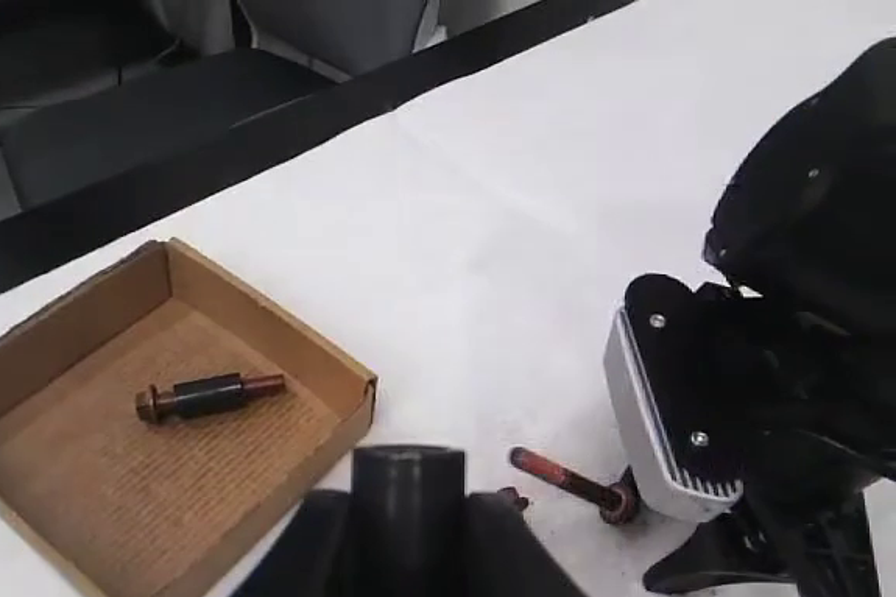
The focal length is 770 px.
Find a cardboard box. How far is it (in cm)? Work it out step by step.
Pixel: (343, 363)
Opposite edges: (22, 536), (263, 294)
Size in pixels = sqrt((263 - 22)^2 + (536 - 294)^2) = 342 px
Physical size: about 15.6 cm
Depth = focal length * physical size / size in pixels = 770 * 15.6 / 342 = 35.1 cm
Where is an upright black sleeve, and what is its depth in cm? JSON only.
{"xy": [405, 585], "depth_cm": 10.4}
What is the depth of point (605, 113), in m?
0.578
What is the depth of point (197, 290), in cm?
42.8
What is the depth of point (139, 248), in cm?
41.4
